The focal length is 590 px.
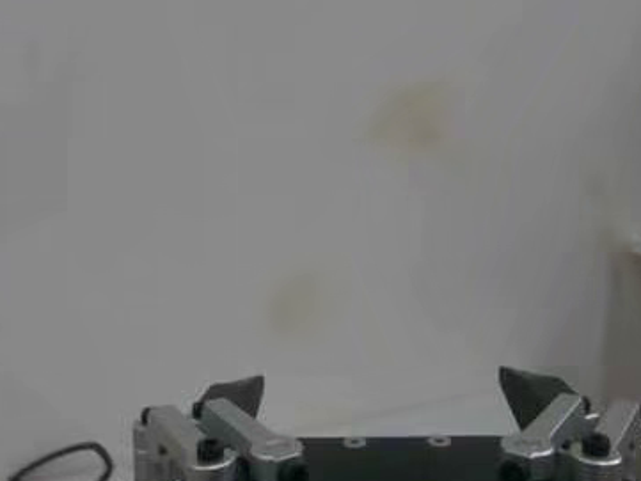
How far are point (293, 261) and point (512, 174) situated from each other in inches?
10.07

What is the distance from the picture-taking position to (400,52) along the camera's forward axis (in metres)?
0.597

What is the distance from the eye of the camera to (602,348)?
67.4 cm

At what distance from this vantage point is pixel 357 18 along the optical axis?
587mm

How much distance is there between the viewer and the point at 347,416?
0.646 metres

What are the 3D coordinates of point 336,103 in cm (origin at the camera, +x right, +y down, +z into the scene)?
(1.7, -13.9, 59.7)

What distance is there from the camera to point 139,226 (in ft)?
1.948

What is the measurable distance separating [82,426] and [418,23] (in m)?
0.541

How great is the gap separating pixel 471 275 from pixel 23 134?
0.475 meters

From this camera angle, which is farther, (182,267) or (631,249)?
(631,249)

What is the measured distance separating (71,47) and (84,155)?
10.0 cm

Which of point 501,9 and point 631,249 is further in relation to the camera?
point 631,249

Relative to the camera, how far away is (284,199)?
0.606 meters

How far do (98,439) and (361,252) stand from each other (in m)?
0.337

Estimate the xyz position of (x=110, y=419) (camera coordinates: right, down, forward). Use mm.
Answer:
(-218, 187, 619)

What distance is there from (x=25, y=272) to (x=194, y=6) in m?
0.306

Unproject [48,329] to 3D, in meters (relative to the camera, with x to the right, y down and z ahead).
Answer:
(-0.271, 0.089, 0.599)

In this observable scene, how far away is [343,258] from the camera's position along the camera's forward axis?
0.622 meters

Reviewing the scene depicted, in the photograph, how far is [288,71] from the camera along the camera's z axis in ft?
1.928

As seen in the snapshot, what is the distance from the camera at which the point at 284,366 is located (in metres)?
0.632
